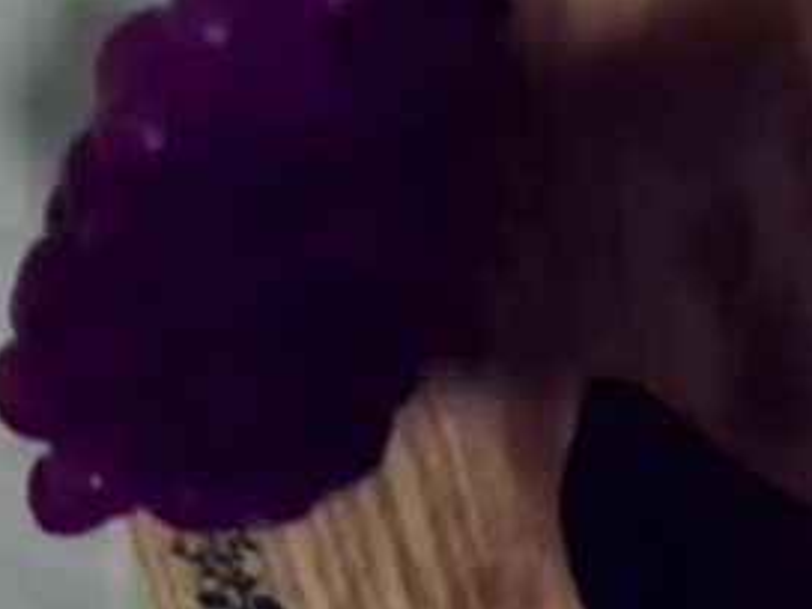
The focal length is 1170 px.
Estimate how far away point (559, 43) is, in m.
0.17
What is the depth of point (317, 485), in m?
0.17
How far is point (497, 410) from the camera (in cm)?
19.4
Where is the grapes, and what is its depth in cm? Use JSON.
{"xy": [252, 240], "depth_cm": 15.2}
